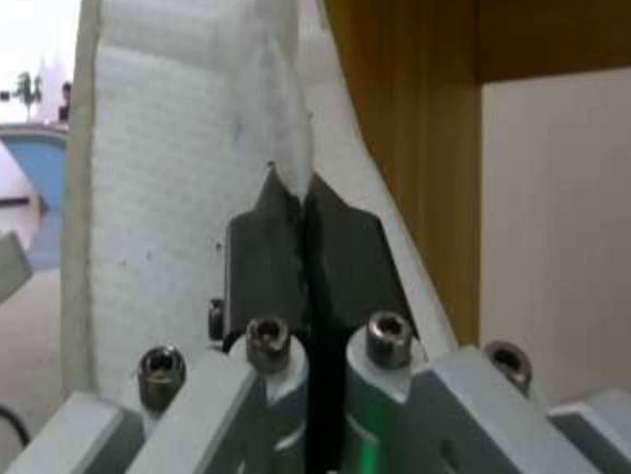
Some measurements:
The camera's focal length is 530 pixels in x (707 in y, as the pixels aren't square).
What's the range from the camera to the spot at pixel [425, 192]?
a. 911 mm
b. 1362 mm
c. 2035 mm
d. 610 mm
d
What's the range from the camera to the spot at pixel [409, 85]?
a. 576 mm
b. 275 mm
a
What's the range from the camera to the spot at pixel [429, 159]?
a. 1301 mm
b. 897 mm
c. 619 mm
c
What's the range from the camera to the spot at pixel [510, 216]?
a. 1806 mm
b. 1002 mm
b
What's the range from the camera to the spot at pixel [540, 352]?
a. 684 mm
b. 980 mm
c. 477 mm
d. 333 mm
b
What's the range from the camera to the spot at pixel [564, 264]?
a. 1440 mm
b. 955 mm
b
